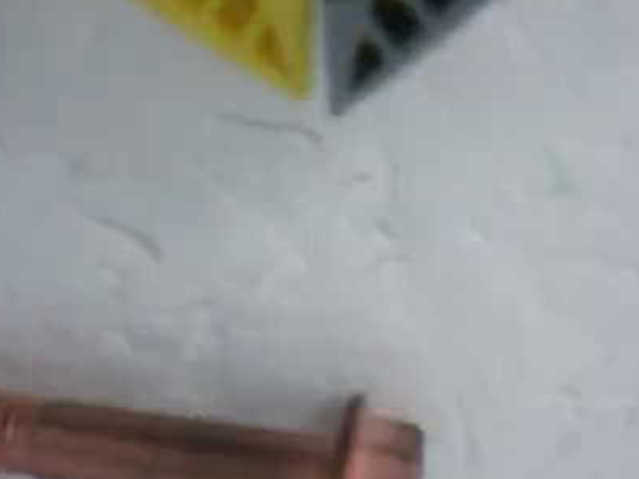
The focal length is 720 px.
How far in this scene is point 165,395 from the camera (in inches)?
5.98

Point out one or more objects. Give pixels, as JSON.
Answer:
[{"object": "bolt", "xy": [120, 454]}]

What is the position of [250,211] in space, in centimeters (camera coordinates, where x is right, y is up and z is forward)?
(-1.5, 0.6, 15.5)

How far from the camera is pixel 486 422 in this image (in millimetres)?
152

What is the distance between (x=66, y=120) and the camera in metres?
0.156

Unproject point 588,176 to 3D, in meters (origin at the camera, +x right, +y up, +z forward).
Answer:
(0.057, 0.013, 0.154)

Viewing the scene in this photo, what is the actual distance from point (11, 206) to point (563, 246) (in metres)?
0.118

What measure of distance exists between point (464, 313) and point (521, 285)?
1.4cm

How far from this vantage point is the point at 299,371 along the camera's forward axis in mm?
152

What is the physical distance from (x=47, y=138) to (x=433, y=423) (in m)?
0.103

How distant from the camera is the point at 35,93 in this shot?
6.16 inches

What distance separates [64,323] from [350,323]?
61mm

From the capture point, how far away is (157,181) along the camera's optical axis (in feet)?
0.509

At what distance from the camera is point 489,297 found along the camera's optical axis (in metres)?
0.153

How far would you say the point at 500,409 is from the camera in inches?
5.98
